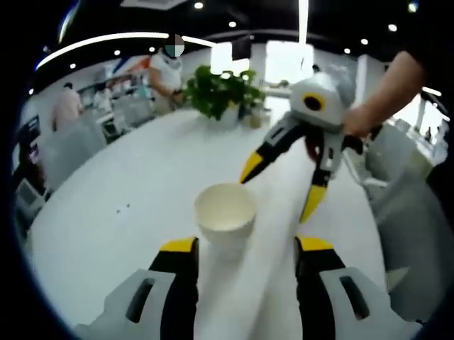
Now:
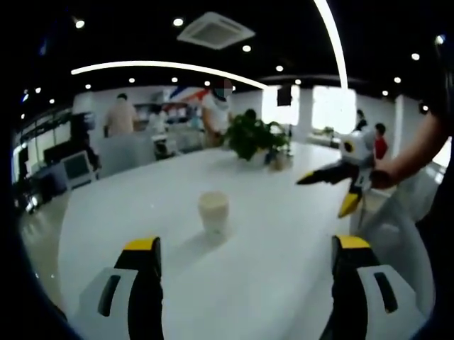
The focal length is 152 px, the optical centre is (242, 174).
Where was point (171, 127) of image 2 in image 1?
[117, 102]
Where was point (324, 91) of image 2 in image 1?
[279, 45]
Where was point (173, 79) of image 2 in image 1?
[116, 52]
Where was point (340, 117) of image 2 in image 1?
[296, 69]
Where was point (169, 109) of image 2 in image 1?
[113, 85]
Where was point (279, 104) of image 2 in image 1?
[234, 58]
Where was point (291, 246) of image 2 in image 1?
[326, 229]
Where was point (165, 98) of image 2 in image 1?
[108, 74]
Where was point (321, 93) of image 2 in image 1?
[276, 47]
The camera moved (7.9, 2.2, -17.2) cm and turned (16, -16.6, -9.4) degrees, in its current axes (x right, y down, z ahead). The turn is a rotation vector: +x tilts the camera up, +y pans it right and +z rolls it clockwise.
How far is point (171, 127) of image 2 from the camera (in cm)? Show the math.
In image 1: (117, 102)
Lens distortion: too large to triangulate
Estimated depth ~ 225.9 cm
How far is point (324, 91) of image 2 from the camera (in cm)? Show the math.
In image 1: (279, 45)
Lens distortion: too large to triangulate
Estimated depth ~ 402.9 cm
